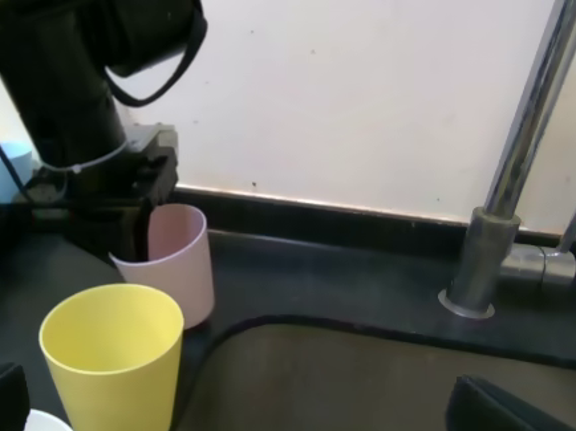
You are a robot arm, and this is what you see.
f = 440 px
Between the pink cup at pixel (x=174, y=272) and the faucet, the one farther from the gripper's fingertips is the faucet.
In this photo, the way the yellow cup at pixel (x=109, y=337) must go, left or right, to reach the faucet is right.
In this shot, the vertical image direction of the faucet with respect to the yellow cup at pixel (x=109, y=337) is up.
